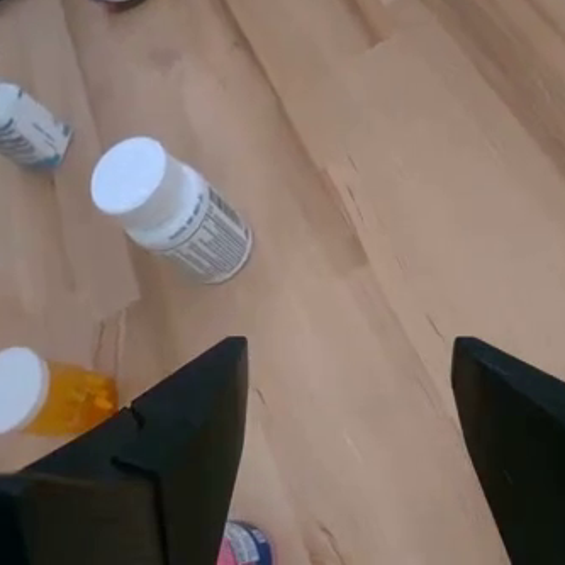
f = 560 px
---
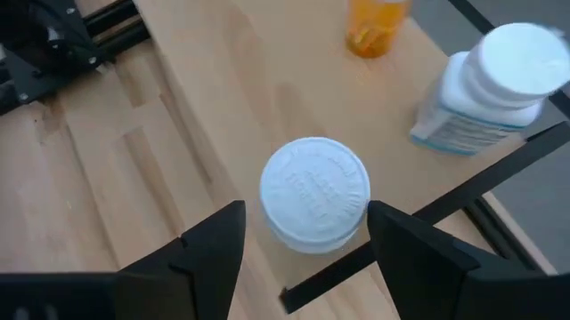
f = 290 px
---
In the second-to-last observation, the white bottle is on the left.
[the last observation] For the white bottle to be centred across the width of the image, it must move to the left.
